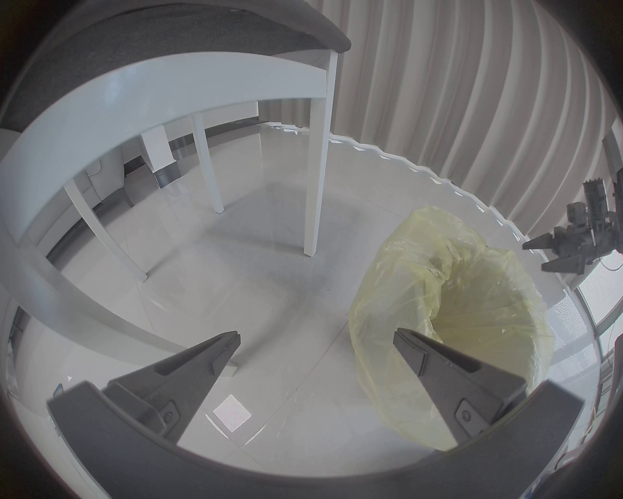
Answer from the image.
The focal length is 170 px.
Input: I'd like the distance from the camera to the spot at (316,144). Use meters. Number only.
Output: 0.238
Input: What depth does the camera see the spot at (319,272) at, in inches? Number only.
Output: 16.6
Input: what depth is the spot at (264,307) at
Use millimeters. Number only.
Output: 351
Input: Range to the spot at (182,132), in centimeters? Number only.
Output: 103.1
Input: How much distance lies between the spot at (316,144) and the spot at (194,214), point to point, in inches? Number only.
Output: 20.8
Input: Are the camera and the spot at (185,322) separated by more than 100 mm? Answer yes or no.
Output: yes
